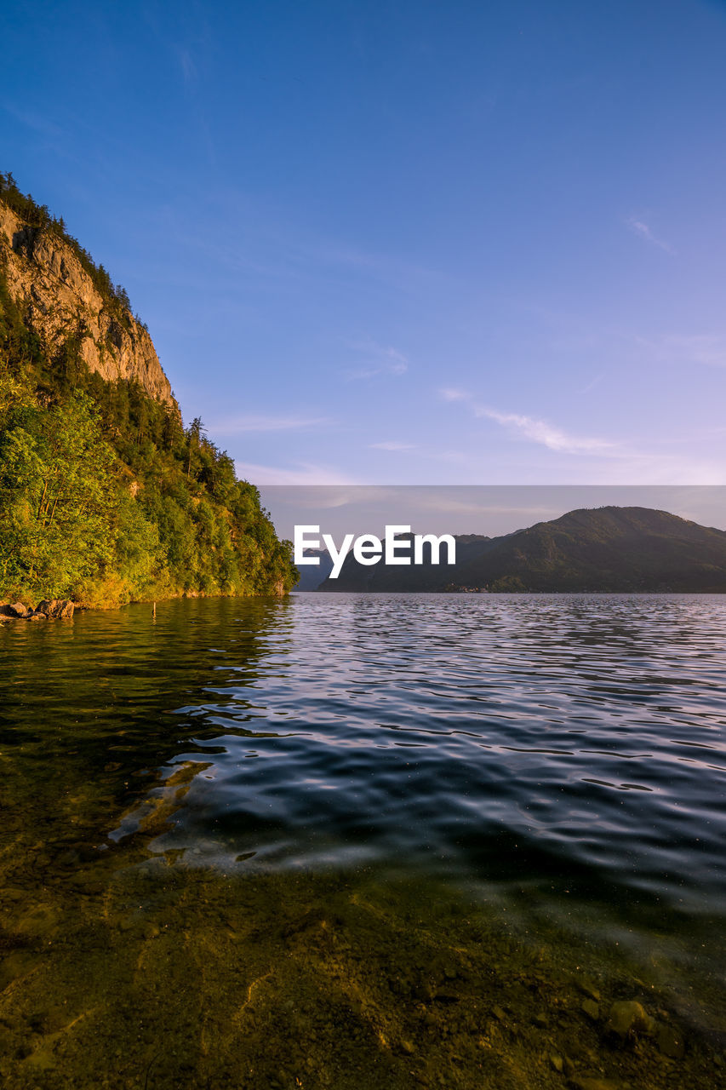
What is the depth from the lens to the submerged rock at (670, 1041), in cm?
332.4
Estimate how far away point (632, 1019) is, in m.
3.50
